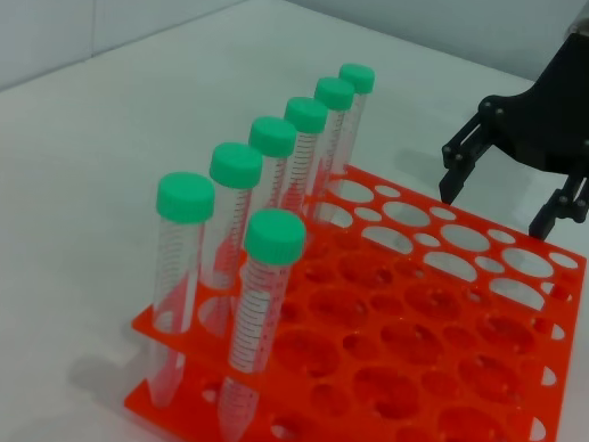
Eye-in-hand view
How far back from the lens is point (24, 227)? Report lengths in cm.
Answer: 40.5 cm
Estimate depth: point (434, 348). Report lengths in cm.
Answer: 30.7 cm
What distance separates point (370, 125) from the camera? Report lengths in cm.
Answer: 63.8 cm
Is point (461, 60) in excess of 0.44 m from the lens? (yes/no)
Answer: Yes
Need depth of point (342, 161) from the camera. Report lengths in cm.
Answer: 41.8 cm
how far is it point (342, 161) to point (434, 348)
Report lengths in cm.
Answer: 14.8 cm
